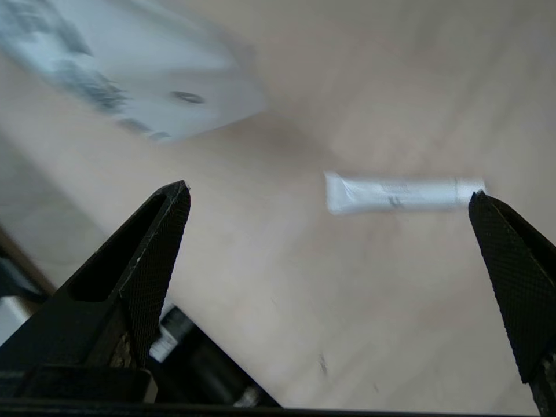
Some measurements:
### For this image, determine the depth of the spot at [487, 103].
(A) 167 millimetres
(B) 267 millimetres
A

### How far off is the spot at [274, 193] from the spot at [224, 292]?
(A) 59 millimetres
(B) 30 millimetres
A

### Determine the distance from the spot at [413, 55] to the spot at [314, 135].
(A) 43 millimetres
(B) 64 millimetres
B

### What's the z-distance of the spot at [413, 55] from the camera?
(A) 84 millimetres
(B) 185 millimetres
B

